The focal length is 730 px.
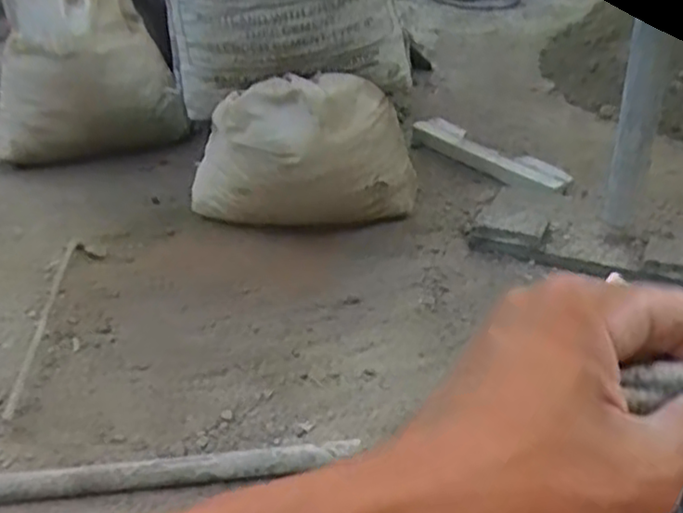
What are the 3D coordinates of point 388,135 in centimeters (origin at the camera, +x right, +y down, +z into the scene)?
(6.9, -17.7, 106.5)

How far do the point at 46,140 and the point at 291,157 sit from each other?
504 mm

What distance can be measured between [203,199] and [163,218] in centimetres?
9.8

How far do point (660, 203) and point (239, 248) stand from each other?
0.66 m

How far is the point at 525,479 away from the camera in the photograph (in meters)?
0.20

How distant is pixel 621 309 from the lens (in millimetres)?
227

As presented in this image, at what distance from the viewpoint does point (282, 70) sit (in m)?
0.99

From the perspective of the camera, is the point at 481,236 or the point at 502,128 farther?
the point at 502,128

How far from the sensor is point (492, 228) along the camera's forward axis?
1.03 m

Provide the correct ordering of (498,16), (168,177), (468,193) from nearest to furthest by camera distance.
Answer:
(468,193) < (168,177) < (498,16)

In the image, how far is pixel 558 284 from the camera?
229mm

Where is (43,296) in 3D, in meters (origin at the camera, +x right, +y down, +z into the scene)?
(-0.410, 0.055, 0.999)

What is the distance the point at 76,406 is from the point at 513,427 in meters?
0.74

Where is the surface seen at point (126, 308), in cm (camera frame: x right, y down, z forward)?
(-29.7, 7.1, 100.5)

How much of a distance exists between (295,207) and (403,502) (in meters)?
0.87

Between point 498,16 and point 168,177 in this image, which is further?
point 498,16

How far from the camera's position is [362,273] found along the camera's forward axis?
102.3cm

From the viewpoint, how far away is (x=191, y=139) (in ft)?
4.55

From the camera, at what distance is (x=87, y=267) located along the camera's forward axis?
3.532 ft

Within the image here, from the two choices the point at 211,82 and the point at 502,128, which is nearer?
the point at 211,82

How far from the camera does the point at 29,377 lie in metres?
0.87

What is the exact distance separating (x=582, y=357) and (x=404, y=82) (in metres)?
0.92

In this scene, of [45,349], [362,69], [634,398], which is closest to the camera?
[634,398]
